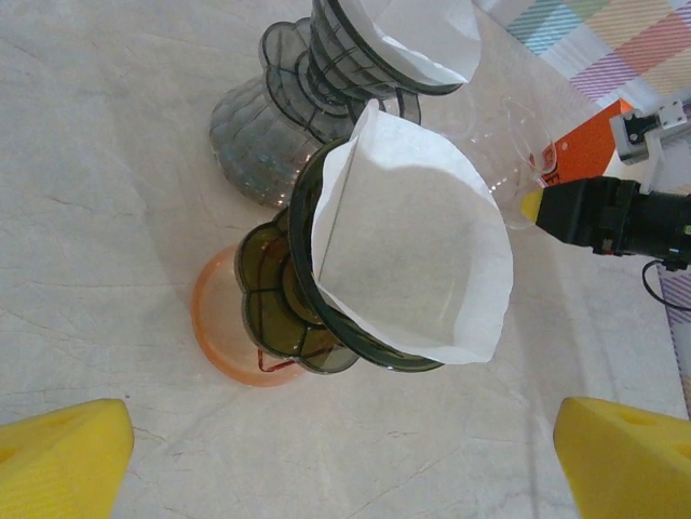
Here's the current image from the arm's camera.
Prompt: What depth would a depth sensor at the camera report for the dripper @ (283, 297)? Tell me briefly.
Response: Measured from the camera, the dripper @ (283, 297) is 22.6 cm away.

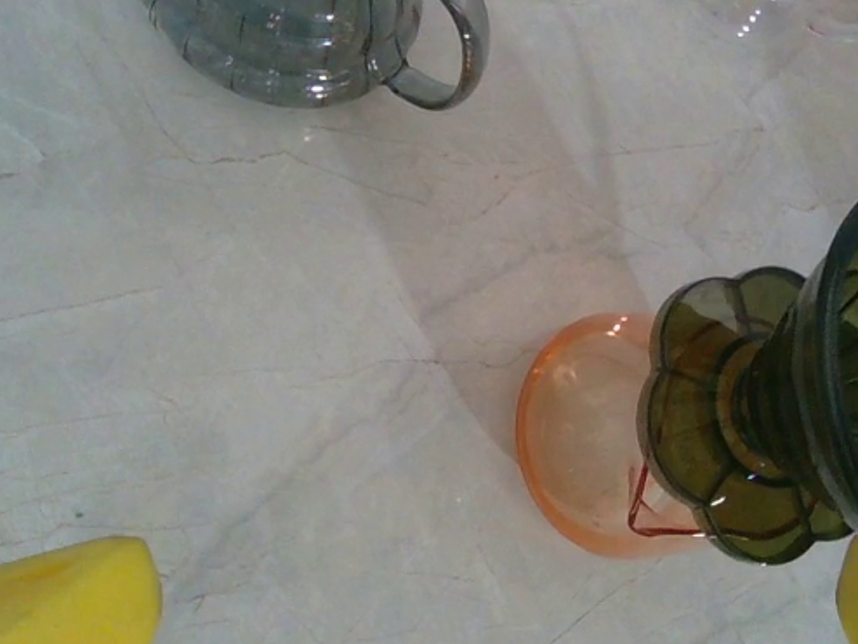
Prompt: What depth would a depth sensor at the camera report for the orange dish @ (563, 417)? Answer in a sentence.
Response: Measured from the camera, the orange dish is 29.6 cm away.

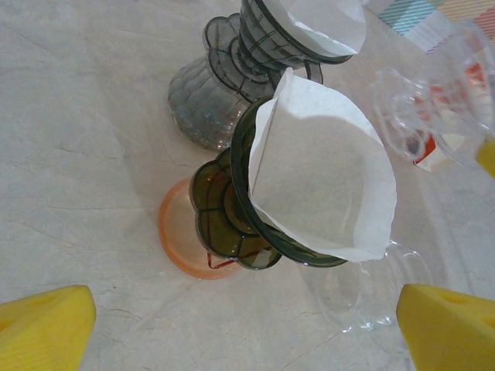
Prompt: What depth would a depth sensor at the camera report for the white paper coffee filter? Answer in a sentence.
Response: Measured from the camera, the white paper coffee filter is 21.0 cm away.

